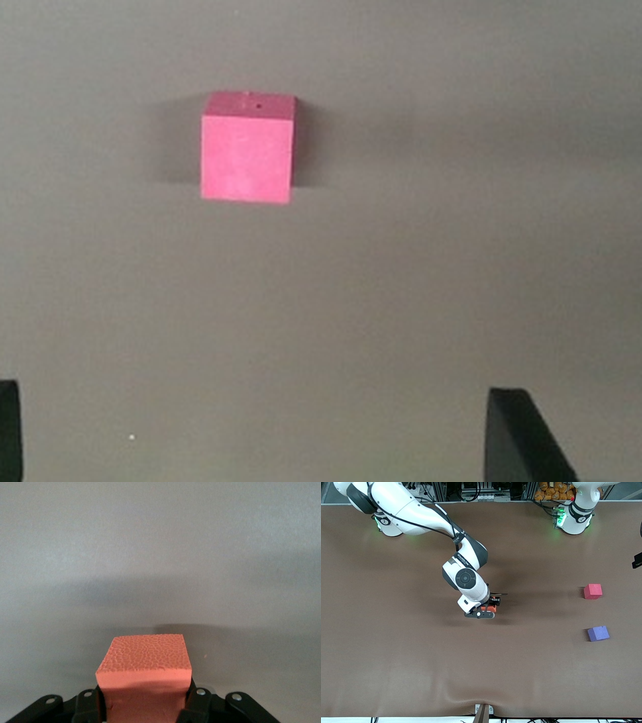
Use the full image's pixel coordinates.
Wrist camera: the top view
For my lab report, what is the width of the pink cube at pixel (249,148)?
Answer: 62 millimeters.
